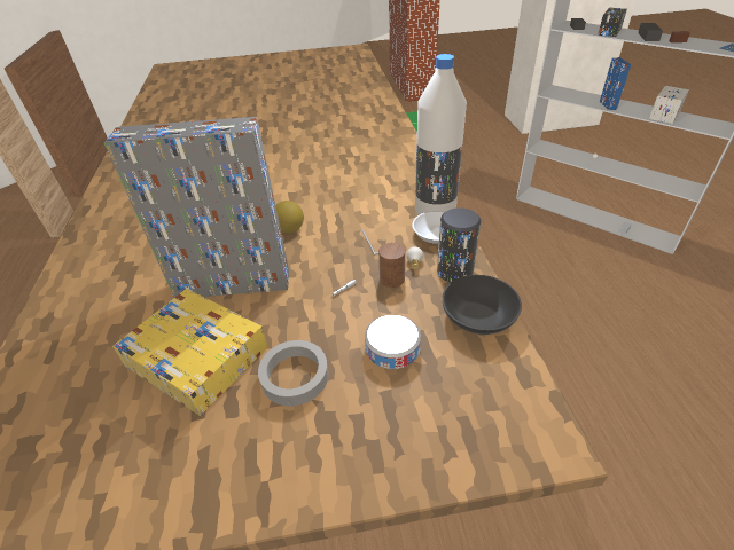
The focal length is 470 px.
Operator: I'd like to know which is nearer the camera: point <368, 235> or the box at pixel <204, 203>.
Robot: box at pixel <204, 203>
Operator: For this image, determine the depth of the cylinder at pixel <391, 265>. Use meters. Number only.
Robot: 0.797
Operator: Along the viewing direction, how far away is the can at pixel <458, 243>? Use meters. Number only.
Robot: 0.769
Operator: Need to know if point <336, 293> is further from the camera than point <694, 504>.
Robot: no
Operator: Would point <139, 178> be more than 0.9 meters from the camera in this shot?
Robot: no
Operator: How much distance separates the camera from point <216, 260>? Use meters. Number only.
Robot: 0.784
